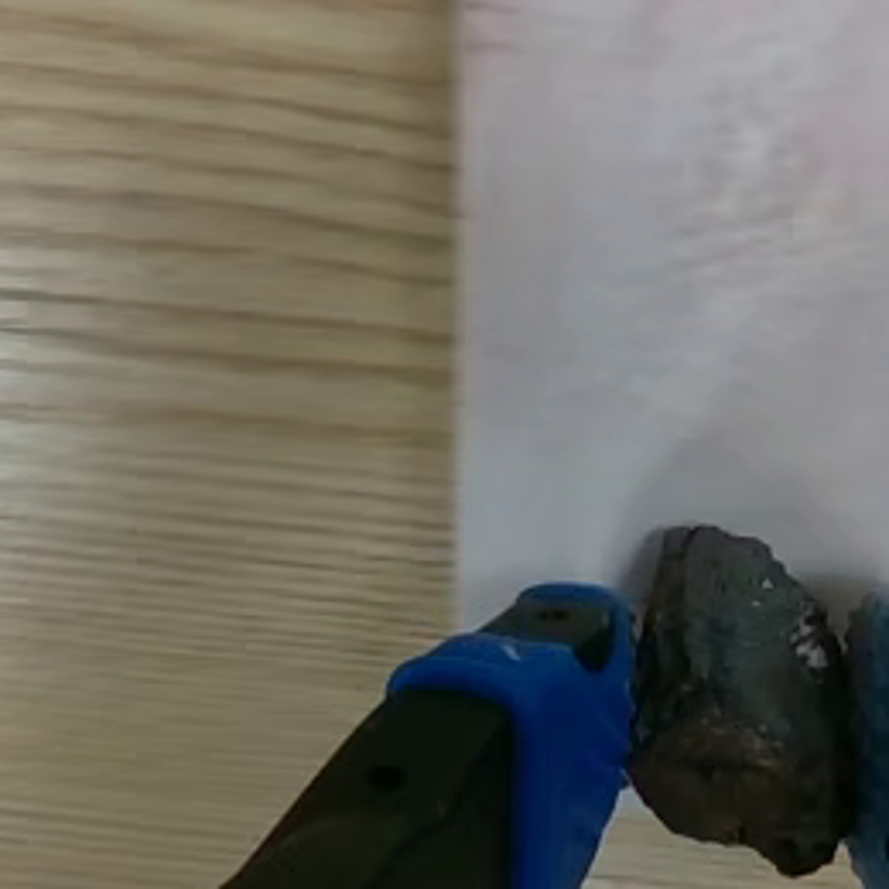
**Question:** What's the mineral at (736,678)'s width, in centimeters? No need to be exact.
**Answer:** 2

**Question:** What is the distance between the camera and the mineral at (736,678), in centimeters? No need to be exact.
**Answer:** 13

